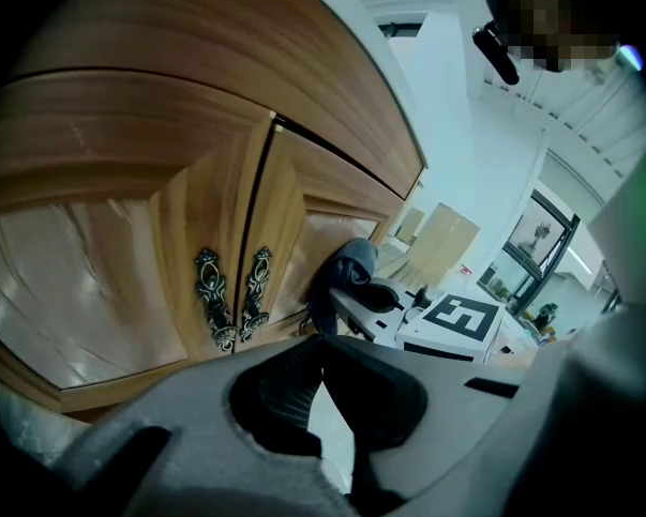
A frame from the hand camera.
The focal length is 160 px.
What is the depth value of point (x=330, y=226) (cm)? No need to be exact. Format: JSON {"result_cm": 17}
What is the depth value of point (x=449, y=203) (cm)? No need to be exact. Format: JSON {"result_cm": 173}
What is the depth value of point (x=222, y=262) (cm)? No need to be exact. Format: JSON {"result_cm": 10}
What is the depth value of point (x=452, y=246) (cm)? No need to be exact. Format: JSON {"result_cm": 176}
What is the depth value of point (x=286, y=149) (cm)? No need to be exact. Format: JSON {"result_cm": 8}
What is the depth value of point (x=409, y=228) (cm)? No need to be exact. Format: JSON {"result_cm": 207}
